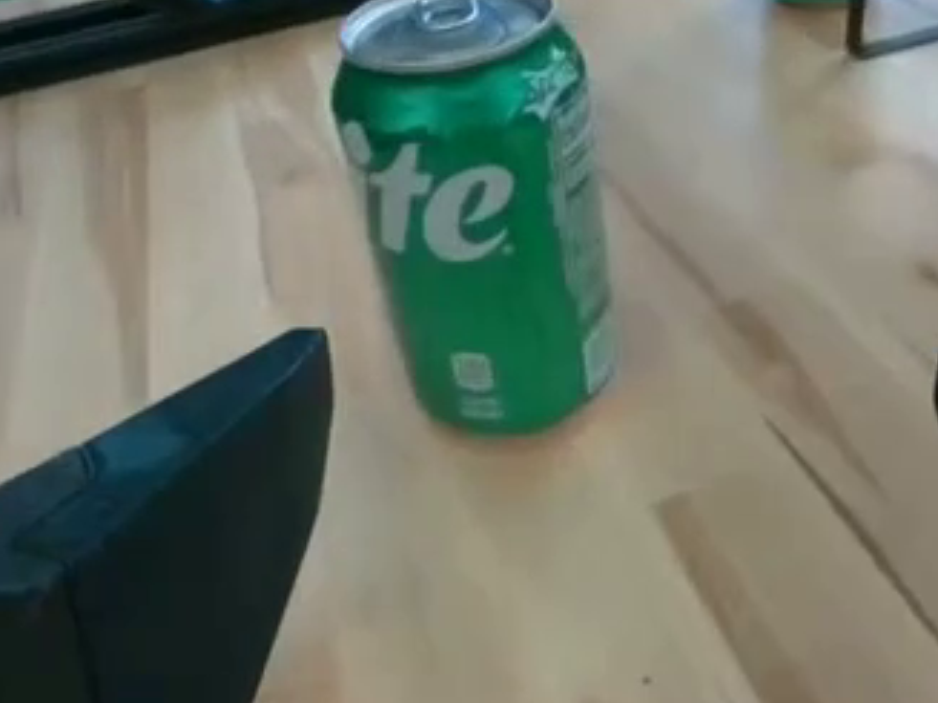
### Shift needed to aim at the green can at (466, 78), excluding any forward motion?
Left 3.5 cm / up 1.1 cm.

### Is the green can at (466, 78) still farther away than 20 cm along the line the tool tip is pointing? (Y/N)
N.

